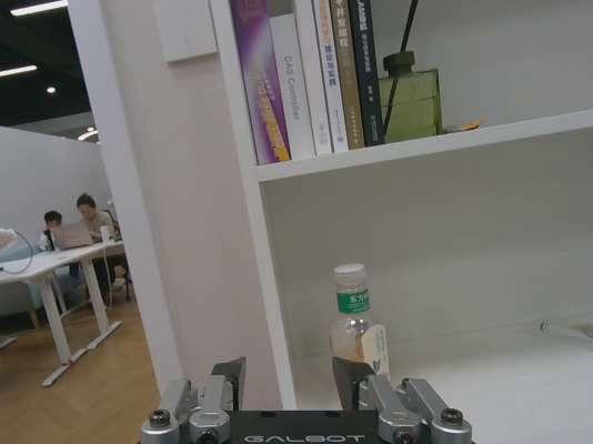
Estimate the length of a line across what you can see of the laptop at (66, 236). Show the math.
Physical span ≈ 34.9 cm
Endpoints: (54, 238), (89, 233)
Span in pixels = √((89 − 54)² + (238 − 233)²) = 35 px
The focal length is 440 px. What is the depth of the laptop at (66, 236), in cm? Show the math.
Distance from the camera = focal length × physical span / span in pixels = 440 × 34.9 / 35 = 438.7 cm
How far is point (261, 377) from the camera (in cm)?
82.7
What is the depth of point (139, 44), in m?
0.700
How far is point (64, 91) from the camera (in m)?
5.555
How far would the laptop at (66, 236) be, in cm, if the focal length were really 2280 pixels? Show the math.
Distance from the camera = focal length × physical span / span in pixels = 2280 × 34.9 / 35 = 2273.5 cm
